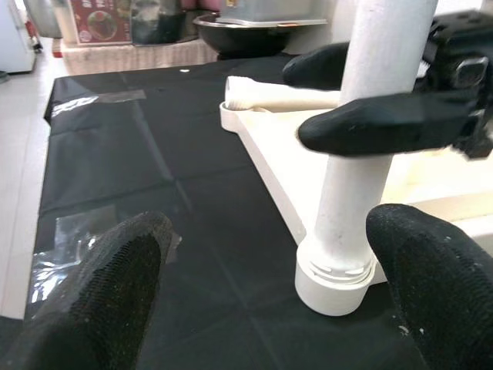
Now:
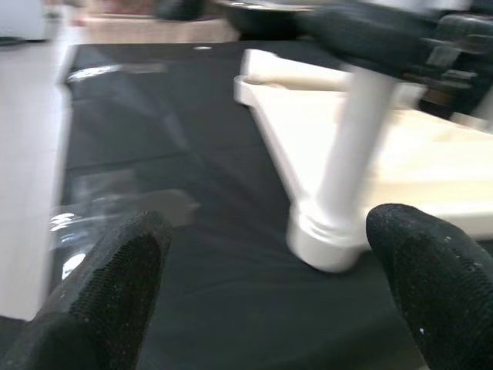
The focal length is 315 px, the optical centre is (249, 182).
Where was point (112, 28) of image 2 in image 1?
[92, 57]
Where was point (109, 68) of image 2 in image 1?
[90, 99]
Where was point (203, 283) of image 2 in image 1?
[192, 327]
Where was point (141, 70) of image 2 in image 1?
[121, 99]
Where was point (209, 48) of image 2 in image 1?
[188, 71]
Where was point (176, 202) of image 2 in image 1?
hidden
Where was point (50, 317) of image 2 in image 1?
on the gripper
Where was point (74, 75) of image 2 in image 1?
[54, 109]
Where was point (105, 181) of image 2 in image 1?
[85, 221]
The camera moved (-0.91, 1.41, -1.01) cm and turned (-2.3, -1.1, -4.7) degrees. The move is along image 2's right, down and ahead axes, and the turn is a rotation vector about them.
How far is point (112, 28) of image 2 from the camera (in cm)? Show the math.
Same point in image 1: (92, 57)
Lens distortion: small
Corrected for the turn = (92, 57) rotated by (2.3, 1.1, 4.7) degrees = (108, 31)
Disparity in x = 108 - 112 = -4 px, too small to triangulate
Estimated depth ≈ 96.4 cm
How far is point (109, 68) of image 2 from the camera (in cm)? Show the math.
Same point in image 1: (90, 99)
Lens distortion: small
Corrected for the turn = (90, 99) rotated by (2.3, 1.1, 4.7) degrees = (103, 74)
Disparity in x = 103 - 109 = -6 px, too small to triangulate
Estimated depth ≈ 58.1 cm
